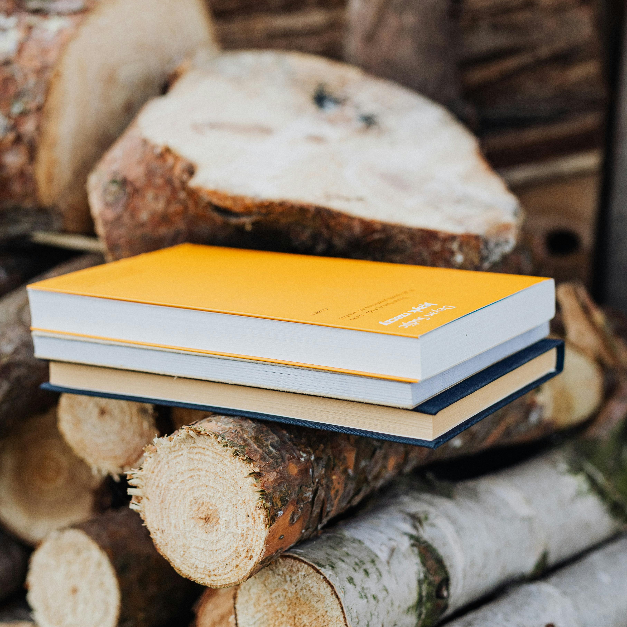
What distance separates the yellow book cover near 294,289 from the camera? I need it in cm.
roughly 51.2 cm

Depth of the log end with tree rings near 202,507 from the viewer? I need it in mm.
roughly 471 mm

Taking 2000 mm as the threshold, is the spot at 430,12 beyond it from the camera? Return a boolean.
false

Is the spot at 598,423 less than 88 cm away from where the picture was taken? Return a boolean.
true

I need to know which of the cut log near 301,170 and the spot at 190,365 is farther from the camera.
the cut log near 301,170

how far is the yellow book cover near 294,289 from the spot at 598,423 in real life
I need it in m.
roughly 0.270 m

